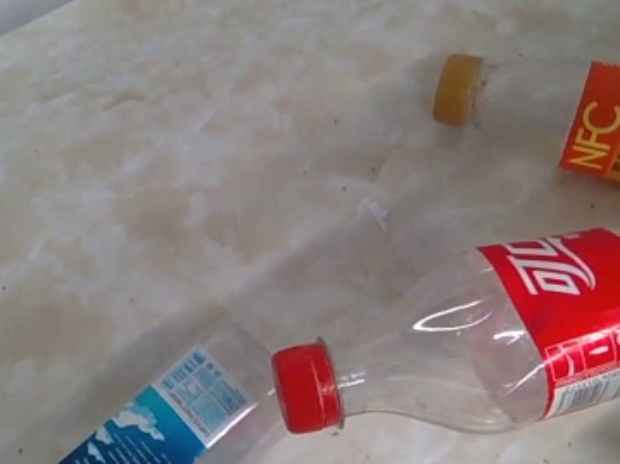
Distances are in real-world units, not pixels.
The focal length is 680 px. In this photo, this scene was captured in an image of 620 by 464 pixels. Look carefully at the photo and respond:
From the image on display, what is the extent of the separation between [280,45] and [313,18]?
0.109 ft

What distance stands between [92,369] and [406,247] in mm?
183

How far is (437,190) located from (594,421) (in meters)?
0.146

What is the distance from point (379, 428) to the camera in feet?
1.085

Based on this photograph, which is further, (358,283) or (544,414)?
(358,283)

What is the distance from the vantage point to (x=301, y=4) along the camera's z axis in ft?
1.587

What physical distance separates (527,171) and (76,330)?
270 millimetres

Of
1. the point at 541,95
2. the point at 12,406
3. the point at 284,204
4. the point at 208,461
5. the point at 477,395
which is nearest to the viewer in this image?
the point at 477,395

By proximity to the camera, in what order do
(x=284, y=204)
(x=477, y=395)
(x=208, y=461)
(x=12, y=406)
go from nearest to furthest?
1. (x=477, y=395)
2. (x=208, y=461)
3. (x=12, y=406)
4. (x=284, y=204)

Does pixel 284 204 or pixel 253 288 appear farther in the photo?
pixel 284 204

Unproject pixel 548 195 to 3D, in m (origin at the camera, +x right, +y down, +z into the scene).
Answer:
(0.132, -0.020, 0.396)

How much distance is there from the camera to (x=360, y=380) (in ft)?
0.746

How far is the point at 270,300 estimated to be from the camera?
1.205 feet

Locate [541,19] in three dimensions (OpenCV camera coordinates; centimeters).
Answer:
(15.0, -13.9, 46.5)

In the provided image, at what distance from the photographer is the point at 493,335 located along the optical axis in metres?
0.226

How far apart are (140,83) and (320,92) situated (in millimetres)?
121

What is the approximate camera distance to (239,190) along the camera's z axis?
0.405 m

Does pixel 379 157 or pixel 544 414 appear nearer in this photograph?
pixel 544 414

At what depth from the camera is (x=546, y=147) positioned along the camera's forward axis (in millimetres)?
413

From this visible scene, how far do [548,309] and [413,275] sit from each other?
14.8 cm

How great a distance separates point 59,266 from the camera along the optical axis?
0.382m

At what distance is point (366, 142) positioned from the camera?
42.0 cm

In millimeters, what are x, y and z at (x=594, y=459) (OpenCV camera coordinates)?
(130, 105, 321)
